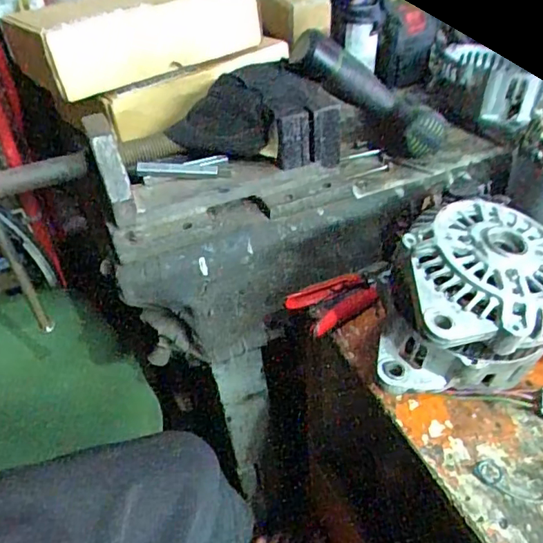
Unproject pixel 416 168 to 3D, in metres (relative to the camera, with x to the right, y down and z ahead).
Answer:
(0.164, -0.116, 0.607)

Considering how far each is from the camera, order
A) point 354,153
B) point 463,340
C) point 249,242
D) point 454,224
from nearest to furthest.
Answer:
point 463,340, point 454,224, point 249,242, point 354,153

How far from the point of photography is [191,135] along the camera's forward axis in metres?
0.566

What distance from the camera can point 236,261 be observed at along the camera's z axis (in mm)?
540

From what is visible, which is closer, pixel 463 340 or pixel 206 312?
pixel 463 340

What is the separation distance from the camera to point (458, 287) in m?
0.383

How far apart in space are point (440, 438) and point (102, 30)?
56.2 centimetres

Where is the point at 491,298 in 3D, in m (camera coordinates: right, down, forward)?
(0.154, 0.019, 0.375)

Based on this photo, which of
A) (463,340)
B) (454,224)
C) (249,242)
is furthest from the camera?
(249,242)

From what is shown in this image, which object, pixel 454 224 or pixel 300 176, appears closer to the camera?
pixel 454 224

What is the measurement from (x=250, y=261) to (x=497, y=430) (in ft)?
0.890

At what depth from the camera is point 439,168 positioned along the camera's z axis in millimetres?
609

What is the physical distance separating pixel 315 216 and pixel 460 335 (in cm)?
23.8

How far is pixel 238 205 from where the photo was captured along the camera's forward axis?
556 millimetres

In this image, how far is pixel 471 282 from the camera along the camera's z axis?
1.254 ft

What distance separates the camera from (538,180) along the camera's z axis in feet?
1.776

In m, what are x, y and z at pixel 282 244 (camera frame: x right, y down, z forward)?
(0.011, -0.027, 0.554)

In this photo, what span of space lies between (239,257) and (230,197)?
64 millimetres

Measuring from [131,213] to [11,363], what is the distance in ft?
1.317

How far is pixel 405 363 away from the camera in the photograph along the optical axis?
1.413 ft

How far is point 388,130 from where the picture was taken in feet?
2.085

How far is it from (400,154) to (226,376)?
1.075ft

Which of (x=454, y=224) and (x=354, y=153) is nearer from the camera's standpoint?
(x=454, y=224)
